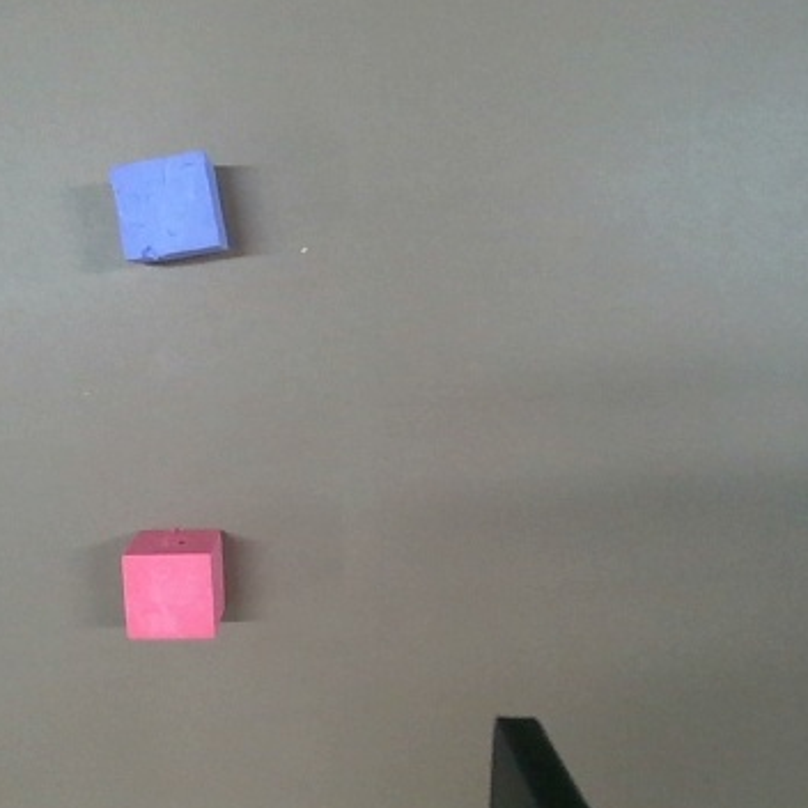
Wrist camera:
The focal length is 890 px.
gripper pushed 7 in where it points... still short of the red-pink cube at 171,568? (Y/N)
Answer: Y
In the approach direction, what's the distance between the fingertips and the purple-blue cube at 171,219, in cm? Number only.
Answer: 40.8
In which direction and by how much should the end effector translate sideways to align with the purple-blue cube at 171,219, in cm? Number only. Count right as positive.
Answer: -6.3
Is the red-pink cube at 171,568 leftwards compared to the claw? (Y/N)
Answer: Y
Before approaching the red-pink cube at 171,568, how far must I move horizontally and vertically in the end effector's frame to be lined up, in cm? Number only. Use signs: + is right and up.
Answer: [-6.8, -6.7]
